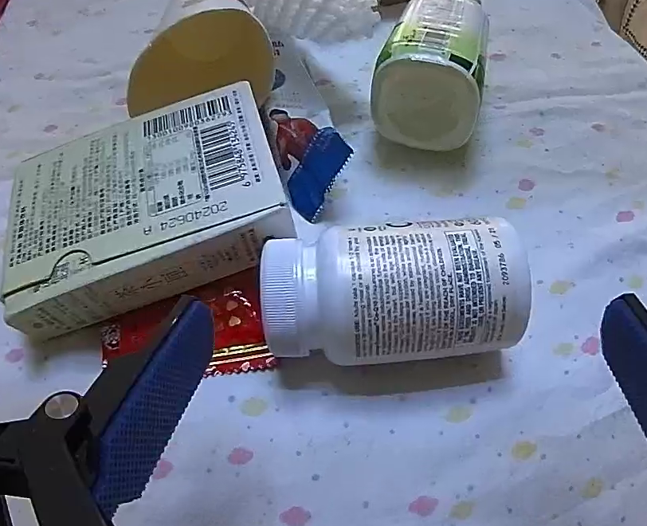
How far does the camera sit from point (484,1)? 34 cm or so.
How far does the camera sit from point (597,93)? 27 cm or so.
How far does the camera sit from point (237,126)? 18 cm or so.
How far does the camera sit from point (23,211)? 17 cm or so.
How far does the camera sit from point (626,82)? 27 cm or so.
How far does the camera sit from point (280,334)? 15 cm or so.
